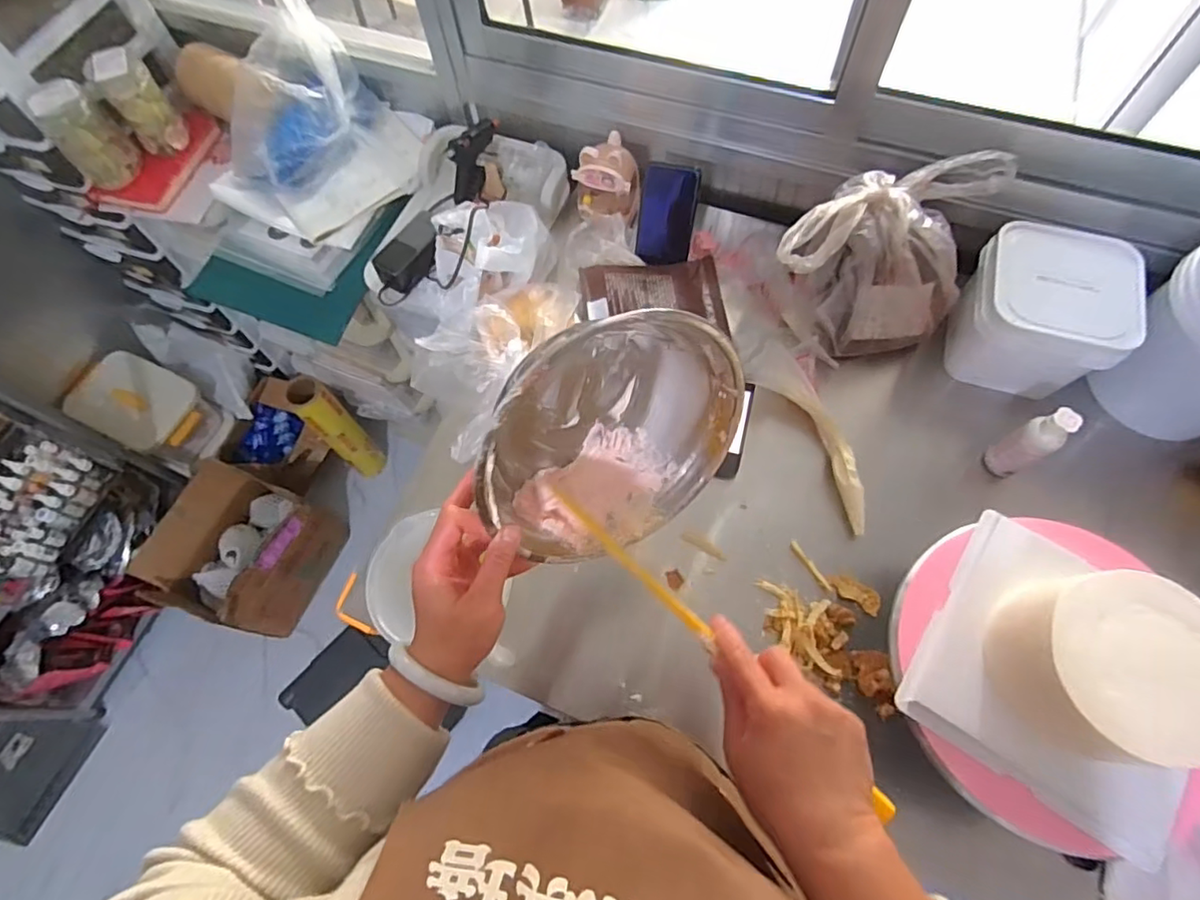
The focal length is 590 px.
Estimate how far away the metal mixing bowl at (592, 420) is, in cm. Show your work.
Opposite edges: (485, 435), (734, 435)
Real size across the line of sight ≈ 20.4 cm
Apparent size = 734 − 485 = 249 px
Depth = focal length × real size ÷ apparent size = 590 × 20.4 ÷ 249 = 48.3 cm
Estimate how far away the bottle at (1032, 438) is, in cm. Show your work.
Opposite edges: (985, 469), (1079, 414)
Real size across the line of sight ≈ 13.1 cm
Apparent size = √((1079 − 985)² + (469 − 414)²) = 109 px
Depth = focal length × real size ÷ apparent size = 590 × 13.1 ÷ 109 = 70.9 cm
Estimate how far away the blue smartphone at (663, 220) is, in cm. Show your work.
Opposite edges: (673, 164), (660, 265)
Real size across the line of sight ≈ 14.3 cm
Apparent size = √((673 − 660)² + (265 − 164)²) = 102 px
Depth = focal length × real size ÷ apparent size = 590 × 14.3 ÷ 102 = 82.7 cm
